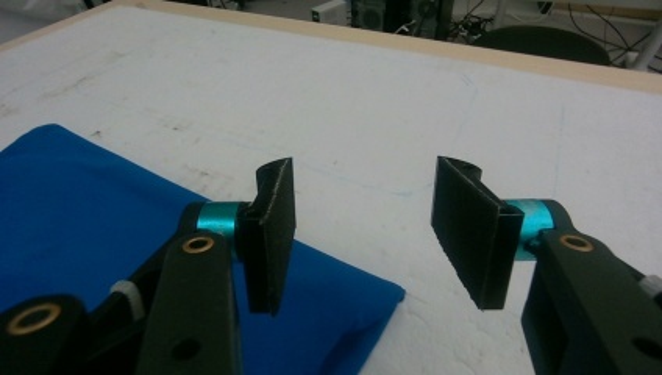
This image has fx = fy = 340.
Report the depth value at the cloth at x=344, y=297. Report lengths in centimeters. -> It's about 17.3 centimeters away.
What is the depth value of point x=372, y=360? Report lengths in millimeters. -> 161 millimeters, roughly.
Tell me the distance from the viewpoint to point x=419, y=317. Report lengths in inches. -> 6.8 inches from the camera.
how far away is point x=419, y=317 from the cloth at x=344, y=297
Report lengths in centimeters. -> 4.0 centimeters or so.
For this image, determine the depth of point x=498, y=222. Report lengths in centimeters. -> The camera is 7.7 centimeters from point x=498, y=222.
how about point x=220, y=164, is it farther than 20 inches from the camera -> No.
